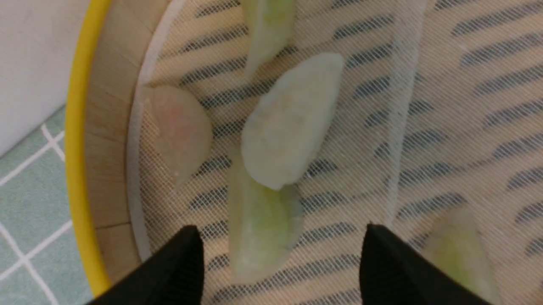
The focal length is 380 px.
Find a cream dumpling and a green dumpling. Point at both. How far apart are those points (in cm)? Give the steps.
Cream dumpling: pixel (293, 123), depth ≈ 15.3 cm
Green dumpling: pixel (263, 228), depth ≈ 15.6 cm
Gap across the image ≈ 4.5 cm
Depth gap = 15.6 - 15.3 = 0.3 cm
Distance = √(gap across the image² + depth gap²) = √(4.5² + 0.3²) = 4.5 cm
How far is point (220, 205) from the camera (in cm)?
15.8
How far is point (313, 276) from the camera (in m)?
0.158
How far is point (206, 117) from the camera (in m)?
0.160
